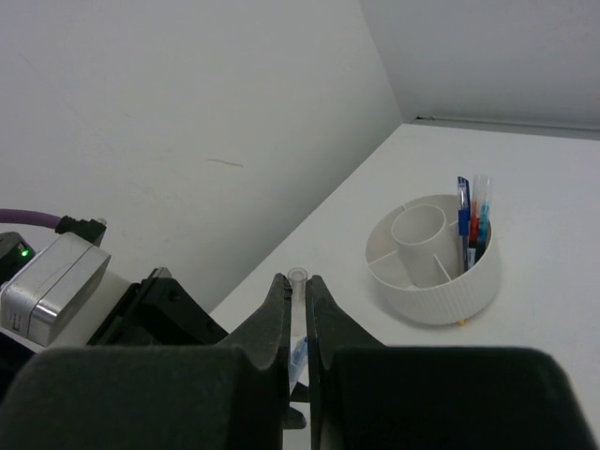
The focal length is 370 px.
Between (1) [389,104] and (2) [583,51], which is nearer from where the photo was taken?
(2) [583,51]

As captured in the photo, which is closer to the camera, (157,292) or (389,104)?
(157,292)

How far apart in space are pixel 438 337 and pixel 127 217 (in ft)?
1.74

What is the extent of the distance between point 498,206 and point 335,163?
399 millimetres

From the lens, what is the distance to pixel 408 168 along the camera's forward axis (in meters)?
0.69

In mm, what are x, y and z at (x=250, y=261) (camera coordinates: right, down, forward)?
(-116, 73, 799)

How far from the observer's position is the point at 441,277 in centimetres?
41.8

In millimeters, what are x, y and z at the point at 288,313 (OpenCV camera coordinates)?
(-4, 24, 102)

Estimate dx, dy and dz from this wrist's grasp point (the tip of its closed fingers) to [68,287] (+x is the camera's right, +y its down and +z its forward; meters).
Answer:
(-0.102, 0.003, 0.012)

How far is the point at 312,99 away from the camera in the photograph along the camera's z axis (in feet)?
2.53

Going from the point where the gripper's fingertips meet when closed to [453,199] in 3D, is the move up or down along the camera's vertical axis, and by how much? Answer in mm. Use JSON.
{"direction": "up", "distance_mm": 58}

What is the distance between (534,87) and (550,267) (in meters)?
0.36

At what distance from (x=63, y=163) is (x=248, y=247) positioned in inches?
14.45

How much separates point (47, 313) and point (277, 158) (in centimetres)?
63.9

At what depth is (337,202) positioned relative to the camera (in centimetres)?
72.5

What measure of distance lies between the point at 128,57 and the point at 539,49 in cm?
64.3

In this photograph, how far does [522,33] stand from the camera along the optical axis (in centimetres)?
57.2

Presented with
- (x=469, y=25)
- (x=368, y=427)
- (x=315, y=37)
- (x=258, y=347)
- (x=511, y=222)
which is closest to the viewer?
(x=368, y=427)

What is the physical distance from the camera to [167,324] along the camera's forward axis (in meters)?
0.22

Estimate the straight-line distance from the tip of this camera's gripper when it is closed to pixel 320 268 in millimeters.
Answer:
471

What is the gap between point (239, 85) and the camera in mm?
679

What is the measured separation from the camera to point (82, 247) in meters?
0.17

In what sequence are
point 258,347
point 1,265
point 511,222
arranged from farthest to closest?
1. point 511,222
2. point 1,265
3. point 258,347

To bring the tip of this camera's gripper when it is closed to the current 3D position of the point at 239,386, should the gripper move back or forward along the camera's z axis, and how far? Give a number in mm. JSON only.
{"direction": "back", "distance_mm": 108}

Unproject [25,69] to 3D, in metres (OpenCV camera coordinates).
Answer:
(-0.390, -0.221, 0.511)

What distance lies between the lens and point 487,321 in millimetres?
420
